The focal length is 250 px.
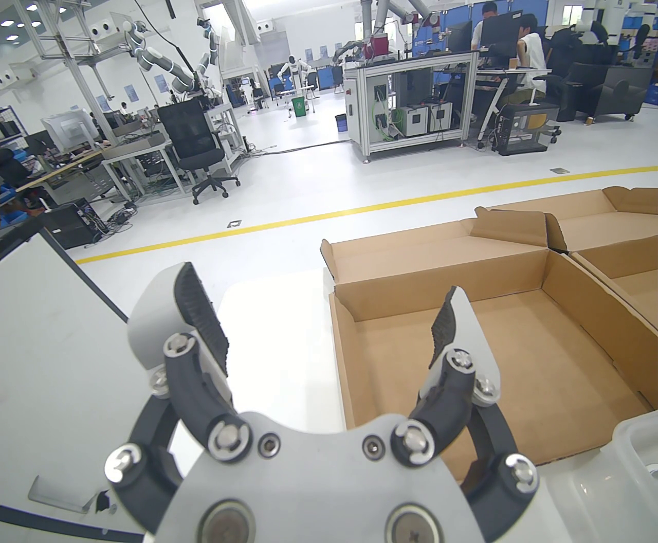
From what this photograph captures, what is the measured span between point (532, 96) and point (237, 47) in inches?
219.50

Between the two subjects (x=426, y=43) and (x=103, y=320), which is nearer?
(x=103, y=320)

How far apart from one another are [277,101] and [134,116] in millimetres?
3701

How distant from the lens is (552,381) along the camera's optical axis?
0.256 metres

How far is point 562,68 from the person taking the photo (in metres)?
2.362

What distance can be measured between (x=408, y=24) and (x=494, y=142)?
189.3 centimetres

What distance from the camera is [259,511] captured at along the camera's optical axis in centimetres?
4.6

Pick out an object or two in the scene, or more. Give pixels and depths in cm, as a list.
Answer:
- cardboard box (513, 349): 29.4 cm

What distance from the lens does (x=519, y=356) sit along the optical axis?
0.285 meters

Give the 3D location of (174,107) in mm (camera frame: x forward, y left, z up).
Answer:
(2549, 1569, 1807)

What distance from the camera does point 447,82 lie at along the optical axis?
9.737ft

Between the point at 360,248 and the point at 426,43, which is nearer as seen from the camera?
the point at 360,248

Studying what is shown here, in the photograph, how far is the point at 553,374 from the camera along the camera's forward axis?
261mm

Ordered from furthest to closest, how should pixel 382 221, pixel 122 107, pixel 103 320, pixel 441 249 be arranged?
pixel 122 107 → pixel 382 221 → pixel 103 320 → pixel 441 249

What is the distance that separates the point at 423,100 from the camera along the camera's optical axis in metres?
2.902

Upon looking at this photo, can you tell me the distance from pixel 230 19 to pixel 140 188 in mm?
4082

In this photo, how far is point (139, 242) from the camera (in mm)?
2356

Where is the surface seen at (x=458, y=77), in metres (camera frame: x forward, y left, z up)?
(2.743, -1.637, 2.328)
